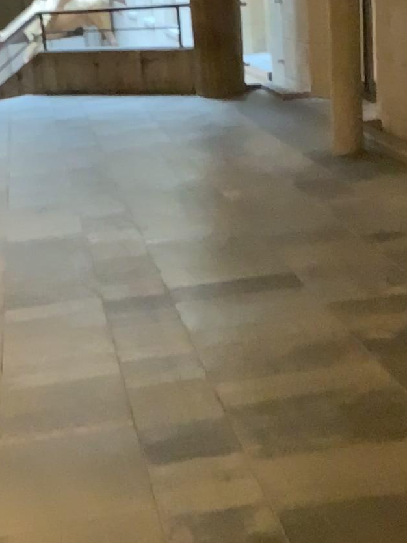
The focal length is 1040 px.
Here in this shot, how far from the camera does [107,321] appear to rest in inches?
170

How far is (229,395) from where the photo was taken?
355cm

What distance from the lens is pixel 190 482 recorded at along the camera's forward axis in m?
3.00

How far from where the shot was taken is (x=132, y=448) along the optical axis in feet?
10.6

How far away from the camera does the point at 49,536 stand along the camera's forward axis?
2.78 meters
